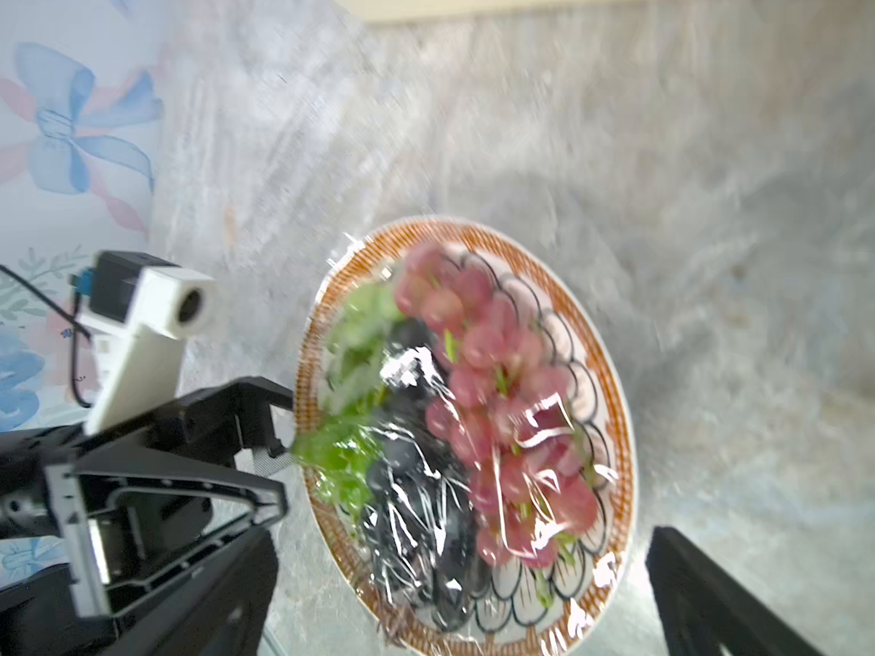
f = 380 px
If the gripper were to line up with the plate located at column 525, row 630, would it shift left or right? Right.
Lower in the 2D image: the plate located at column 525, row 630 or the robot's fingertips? The plate located at column 525, row 630.
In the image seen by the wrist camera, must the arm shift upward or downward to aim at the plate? Down.
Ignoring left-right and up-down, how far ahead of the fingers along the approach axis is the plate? ~3.4 centimeters.
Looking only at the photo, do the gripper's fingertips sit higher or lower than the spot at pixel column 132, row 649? Higher.
